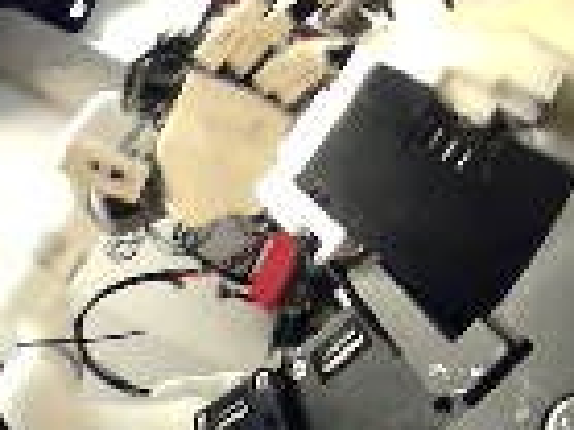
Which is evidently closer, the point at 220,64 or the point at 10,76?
the point at 220,64

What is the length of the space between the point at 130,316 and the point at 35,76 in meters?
2.18

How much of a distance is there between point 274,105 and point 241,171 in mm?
57

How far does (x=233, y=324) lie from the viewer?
2442mm

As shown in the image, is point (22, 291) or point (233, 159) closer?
point (233, 159)

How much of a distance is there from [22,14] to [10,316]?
326.4cm

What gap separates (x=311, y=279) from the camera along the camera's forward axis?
2.21 metres

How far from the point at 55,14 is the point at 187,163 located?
4.19 meters

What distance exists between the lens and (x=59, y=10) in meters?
2.52

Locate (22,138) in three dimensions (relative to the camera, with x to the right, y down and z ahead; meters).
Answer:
(-2.127, -0.515, 1.891)

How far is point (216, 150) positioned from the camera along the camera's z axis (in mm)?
219

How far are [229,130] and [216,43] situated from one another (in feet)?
0.21

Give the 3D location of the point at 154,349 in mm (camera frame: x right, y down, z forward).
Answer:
(-820, 954, 1989)

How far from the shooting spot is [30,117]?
6.624 ft

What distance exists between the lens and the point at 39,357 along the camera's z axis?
33.2 centimetres

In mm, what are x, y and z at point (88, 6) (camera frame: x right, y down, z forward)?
(-2566, -2744, 2952)

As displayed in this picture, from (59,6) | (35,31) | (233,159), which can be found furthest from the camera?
(59,6)

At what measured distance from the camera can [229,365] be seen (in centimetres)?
224.1

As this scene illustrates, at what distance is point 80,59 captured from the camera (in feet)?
6.54

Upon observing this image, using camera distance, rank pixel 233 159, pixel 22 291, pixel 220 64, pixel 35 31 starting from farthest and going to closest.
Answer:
pixel 35 31
pixel 22 291
pixel 233 159
pixel 220 64

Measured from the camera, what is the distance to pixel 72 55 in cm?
196.6

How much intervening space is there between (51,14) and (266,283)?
3.78 metres
